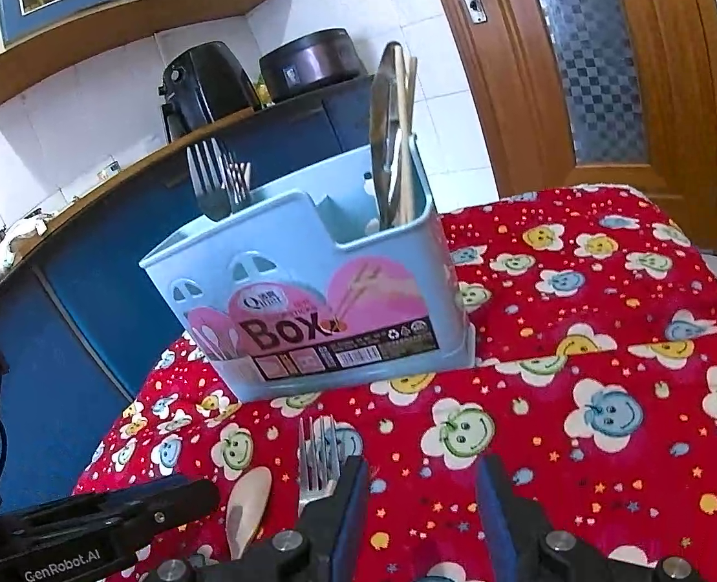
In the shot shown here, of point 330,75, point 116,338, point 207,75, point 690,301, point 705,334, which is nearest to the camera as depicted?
point 705,334

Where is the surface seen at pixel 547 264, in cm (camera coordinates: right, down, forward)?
(15.3, -2.6, 30.1)

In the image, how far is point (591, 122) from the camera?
1.04 meters

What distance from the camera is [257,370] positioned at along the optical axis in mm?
263

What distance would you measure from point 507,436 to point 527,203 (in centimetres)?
28.1

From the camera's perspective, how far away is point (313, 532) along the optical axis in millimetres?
76

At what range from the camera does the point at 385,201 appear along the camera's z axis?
22.3 centimetres

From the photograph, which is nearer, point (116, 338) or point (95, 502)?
point (95, 502)

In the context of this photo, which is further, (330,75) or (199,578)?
(330,75)

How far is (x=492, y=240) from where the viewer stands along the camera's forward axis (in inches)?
14.27

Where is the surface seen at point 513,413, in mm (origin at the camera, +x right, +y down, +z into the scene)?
(75, 59, 177)

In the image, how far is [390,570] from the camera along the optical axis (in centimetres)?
14.0

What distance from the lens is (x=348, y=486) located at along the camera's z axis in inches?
3.69

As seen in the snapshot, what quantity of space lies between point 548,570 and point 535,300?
23.5 centimetres

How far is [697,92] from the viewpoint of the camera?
2.496ft

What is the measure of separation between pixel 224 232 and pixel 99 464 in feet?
0.93

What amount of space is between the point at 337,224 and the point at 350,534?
203mm

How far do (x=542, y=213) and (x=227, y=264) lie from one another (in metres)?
0.30

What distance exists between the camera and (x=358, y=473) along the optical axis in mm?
100

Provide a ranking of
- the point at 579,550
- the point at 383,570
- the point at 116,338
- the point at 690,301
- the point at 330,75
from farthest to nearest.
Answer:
the point at 330,75 → the point at 116,338 → the point at 690,301 → the point at 383,570 → the point at 579,550

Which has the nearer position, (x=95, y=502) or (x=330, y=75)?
(x=95, y=502)

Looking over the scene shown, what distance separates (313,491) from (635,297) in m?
0.24

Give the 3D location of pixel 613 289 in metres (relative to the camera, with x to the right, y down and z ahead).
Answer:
(0.177, -0.008, 0.239)
